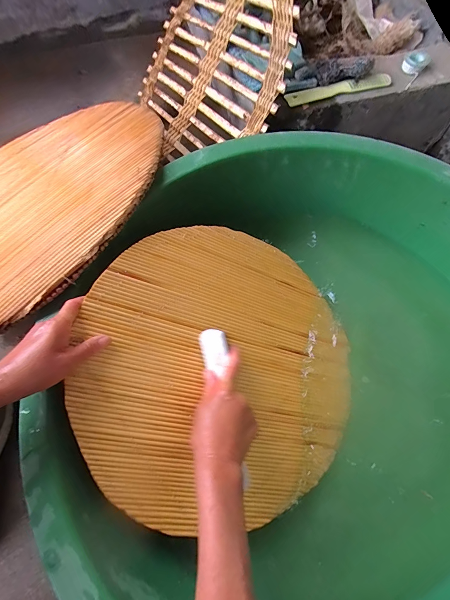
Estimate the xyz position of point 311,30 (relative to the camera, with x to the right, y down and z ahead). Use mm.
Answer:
(210, -655, 714)

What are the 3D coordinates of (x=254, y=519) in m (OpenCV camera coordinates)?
(0.039, 0.293, 0.392)

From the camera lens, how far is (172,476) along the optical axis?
0.367 metres

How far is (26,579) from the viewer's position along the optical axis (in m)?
0.425

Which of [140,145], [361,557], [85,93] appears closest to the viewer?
[361,557]

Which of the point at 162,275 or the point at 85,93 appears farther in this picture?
the point at 85,93

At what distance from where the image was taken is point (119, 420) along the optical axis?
36.2 centimetres

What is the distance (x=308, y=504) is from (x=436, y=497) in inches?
6.93

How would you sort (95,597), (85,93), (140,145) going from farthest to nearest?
(85,93) → (140,145) → (95,597)

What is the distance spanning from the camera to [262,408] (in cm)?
44.0

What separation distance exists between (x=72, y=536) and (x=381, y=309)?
1.810 feet

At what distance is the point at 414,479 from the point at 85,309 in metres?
0.514

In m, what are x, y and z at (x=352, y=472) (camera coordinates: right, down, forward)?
(0.186, 0.252, 0.429)

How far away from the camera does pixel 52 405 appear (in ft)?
1.132

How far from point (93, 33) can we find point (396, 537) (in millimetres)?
1452

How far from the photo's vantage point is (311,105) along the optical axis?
0.549 metres

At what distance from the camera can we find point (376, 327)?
1.738 feet

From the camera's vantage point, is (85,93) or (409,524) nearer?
(409,524)

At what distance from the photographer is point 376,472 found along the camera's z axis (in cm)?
42.5

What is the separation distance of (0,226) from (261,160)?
18.17 inches

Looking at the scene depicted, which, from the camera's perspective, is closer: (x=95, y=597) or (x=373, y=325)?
(x=95, y=597)

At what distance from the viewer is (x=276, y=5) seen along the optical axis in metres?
0.511

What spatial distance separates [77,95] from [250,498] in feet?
3.743
